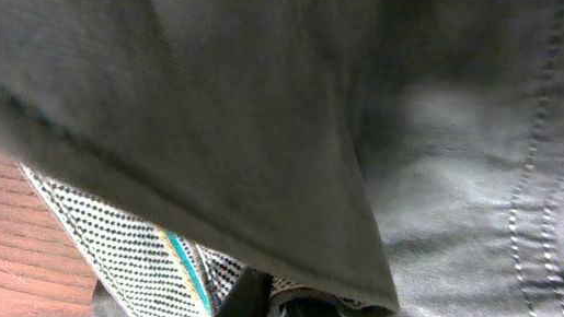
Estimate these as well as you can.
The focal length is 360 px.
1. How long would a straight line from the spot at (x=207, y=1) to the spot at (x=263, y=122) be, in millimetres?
roughly 37 millimetres
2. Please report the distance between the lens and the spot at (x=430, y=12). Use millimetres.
roughly 99 millimetres
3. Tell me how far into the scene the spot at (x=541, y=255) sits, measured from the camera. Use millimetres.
roughly 134 millimetres
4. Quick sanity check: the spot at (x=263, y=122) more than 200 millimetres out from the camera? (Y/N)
N
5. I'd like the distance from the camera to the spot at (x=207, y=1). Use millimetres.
roughly 94 millimetres
